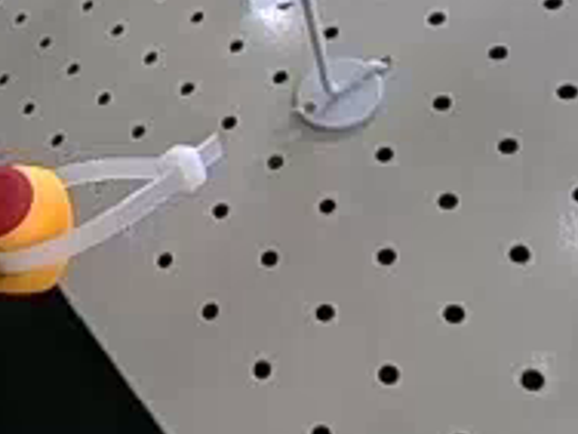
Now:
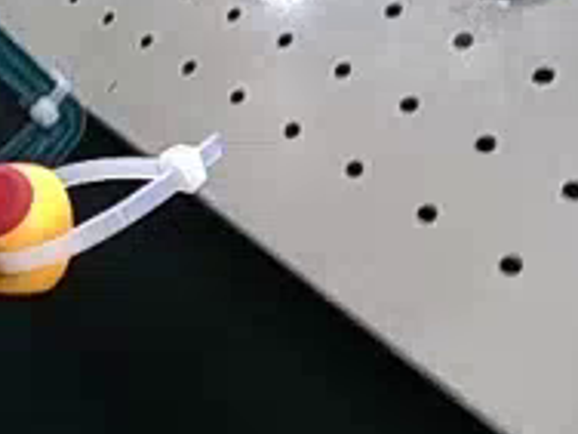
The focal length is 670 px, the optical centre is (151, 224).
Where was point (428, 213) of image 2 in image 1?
[211, 312]
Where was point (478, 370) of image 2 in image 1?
out of view
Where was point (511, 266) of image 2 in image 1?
[263, 370]
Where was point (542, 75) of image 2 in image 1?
[327, 205]
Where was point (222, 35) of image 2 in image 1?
[90, 116]
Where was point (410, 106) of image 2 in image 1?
[221, 212]
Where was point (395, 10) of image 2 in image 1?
[230, 123]
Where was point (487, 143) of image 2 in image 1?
[270, 258]
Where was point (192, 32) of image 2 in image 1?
[66, 108]
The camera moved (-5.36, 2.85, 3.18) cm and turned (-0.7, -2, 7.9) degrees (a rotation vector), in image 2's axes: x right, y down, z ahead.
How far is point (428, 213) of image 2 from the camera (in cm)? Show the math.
Match in image 1: (211, 312)
Lens distortion: small
Corrected for the turn = (211, 312) rotated by (0.7, 2, -7.9) degrees = (245, 293)
Parallax in x = 245 − 428 = -183 px
Pixels from centre = 245 − 151 = 94 px
Depth = (focal length × move right − pixels from centre × move ahead) ÷ parallax = (670 × (-5.36) − 94 × 3.18) ÷ (-183) = (-3591.2 − 298.92) ÷ (-183) = -3890.12 ÷ (-183) = 21.3 cm
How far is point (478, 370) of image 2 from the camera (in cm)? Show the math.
Match in image 1: out of view, so can't triangulate
Depth by eye ≈ 19.0 cm
